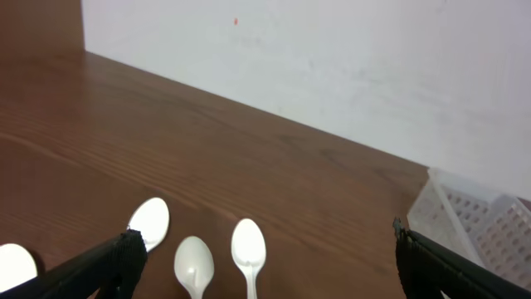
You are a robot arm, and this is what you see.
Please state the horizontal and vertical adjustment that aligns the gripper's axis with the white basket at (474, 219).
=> right: 29.1 centimetres, then down: 18.0 centimetres
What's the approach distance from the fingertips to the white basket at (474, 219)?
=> about 22.3 centimetres
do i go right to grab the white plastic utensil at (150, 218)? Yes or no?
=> no
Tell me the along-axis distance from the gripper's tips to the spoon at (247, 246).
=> about 14.1 centimetres
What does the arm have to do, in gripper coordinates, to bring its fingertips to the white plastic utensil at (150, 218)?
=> left: 12.2 centimetres, then down: 11.6 centimetres, then forward: 14.9 centimetres
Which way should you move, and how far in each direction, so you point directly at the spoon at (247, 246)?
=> left: 2.1 centimetres, then down: 14.5 centimetres
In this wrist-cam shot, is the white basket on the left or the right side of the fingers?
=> right
